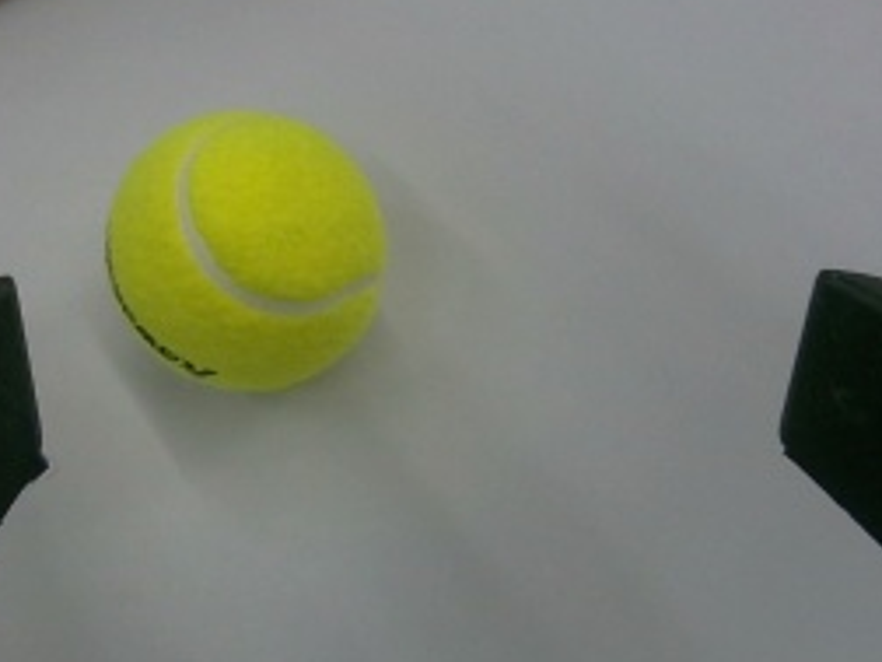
Check whether the yellow tennis ball located at column 246, row 243 measures more than 3 cm from side to side. True or false?

true

I want to know how far the yellow tennis ball located at column 246, row 243 is from the camera. Use centimetres. Answer in a sentence.

The scene depth at the yellow tennis ball located at column 246, row 243 is 15.7 cm.

